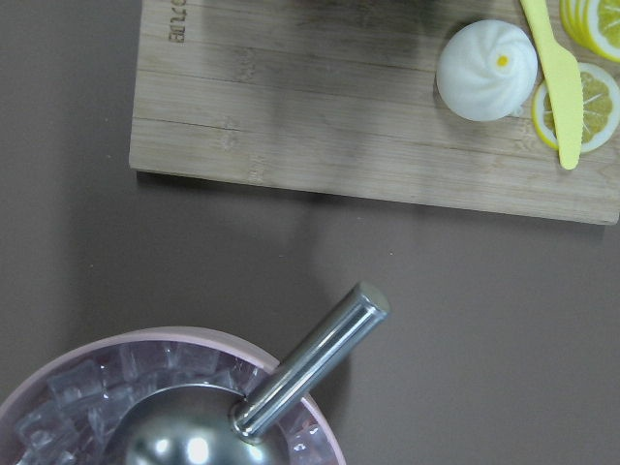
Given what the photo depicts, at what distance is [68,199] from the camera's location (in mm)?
311

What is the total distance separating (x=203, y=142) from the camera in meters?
0.294

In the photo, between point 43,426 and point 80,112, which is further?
point 80,112

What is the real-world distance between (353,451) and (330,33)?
29.4cm

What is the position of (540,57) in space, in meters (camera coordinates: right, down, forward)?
(0.148, -0.112, 0.288)

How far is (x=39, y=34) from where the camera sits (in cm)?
30.0

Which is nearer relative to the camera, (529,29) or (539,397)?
(529,29)

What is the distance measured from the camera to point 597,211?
0.305m

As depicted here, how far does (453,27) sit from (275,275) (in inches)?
8.02

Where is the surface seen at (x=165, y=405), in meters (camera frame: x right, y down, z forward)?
(-0.073, 0.088, 0.225)

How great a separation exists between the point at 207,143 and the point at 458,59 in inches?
6.49

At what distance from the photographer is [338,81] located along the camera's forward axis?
0.958 feet

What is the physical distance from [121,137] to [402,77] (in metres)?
0.194

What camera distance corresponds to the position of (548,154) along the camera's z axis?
0.299 m

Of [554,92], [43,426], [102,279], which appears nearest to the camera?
[43,426]

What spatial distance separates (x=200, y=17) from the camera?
0.941 ft

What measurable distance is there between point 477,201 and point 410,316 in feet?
0.304

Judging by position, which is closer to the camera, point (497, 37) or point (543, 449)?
point (497, 37)

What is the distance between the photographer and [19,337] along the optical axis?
321mm

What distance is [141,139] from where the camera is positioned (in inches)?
11.56

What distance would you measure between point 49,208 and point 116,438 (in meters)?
0.169

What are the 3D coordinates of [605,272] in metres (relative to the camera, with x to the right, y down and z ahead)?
(0.211, 0.030, 0.320)

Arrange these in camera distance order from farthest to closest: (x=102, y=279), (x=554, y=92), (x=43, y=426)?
1. (x=102, y=279)
2. (x=554, y=92)
3. (x=43, y=426)
